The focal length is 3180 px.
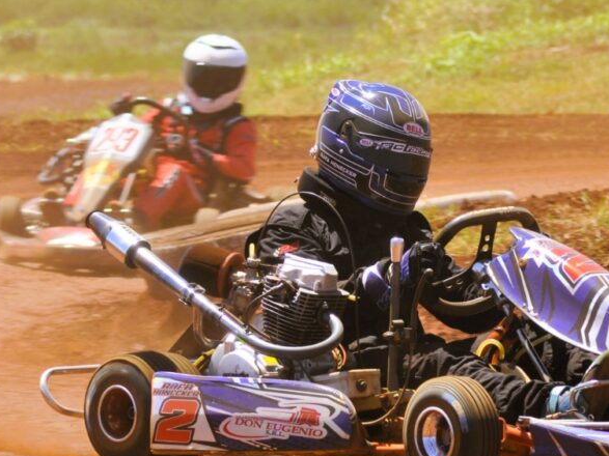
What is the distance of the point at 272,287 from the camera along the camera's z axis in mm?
12702

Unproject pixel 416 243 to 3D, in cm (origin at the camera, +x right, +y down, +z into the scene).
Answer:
(44, 6, 1260)

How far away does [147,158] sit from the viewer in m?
22.5

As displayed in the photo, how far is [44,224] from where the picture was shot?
23117 millimetres

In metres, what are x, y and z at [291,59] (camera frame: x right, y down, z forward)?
(-0.27, -3.33, 63.13)

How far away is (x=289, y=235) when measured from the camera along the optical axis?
43.2 feet

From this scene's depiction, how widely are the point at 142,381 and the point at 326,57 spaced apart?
40.4 meters

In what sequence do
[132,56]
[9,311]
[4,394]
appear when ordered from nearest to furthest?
[4,394], [9,311], [132,56]

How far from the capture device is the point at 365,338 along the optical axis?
1294cm

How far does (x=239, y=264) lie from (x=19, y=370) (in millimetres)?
4169

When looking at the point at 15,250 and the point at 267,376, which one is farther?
the point at 15,250

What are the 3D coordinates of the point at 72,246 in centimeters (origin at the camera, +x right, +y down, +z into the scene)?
(-159, 12, 2184)

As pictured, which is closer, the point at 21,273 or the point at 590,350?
the point at 590,350

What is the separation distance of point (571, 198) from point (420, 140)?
1124cm

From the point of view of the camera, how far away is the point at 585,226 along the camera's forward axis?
21.9 m

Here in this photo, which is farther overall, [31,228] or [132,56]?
[132,56]

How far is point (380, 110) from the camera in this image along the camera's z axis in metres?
13.3

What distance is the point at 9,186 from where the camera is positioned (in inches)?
1173

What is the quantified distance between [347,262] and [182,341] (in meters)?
1.30

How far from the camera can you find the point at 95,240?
21767mm

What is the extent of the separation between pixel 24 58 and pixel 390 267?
58.9m

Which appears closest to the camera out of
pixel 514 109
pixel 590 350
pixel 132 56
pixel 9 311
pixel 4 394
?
pixel 590 350

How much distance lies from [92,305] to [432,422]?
9.70 metres
